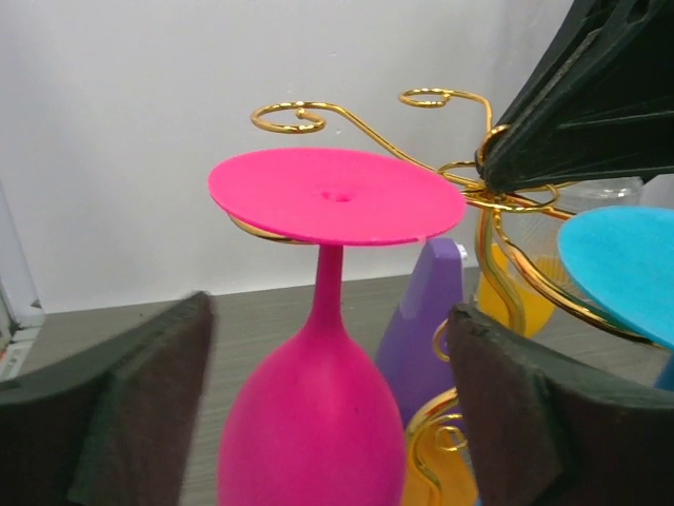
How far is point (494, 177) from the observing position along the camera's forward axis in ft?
0.62

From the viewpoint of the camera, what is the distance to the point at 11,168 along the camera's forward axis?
562 millimetres

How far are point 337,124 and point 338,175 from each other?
0.52 meters

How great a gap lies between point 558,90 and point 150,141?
0.54 metres

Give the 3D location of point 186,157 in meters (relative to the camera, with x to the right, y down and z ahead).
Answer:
(-0.201, -0.128, 0.609)

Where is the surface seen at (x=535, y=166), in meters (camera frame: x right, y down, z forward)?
(0.081, -0.035, 0.184)

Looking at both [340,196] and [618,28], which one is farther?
[618,28]

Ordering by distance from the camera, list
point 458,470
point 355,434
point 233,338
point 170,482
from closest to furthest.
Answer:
1. point 170,482
2. point 355,434
3. point 458,470
4. point 233,338

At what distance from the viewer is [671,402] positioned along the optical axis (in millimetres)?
68

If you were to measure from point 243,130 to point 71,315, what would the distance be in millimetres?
358

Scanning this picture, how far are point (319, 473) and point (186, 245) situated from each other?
566mm

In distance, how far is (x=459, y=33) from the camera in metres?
0.62

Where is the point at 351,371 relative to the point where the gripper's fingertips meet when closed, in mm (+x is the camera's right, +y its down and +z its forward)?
(7, 22, 6)

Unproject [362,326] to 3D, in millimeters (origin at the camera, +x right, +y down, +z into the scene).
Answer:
(36, 101, 629)

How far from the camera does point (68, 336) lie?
59.9cm

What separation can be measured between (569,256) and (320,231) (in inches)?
2.32

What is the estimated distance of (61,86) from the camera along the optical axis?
53.7 centimetres

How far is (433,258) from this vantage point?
1.336 ft

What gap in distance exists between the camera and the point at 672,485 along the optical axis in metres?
0.06

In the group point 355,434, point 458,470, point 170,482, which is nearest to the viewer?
point 170,482

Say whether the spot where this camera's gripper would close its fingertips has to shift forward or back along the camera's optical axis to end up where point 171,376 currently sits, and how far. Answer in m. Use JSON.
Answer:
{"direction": "back", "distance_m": 0.038}

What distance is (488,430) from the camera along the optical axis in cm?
11.0

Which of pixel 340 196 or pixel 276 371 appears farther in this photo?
pixel 276 371

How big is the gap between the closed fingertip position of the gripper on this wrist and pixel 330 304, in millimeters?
4

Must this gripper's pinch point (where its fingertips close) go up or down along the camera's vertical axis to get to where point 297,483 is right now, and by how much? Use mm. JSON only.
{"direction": "down", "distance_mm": 57}

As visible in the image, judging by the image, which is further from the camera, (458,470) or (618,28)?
(458,470)

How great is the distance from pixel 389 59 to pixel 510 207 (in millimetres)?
490
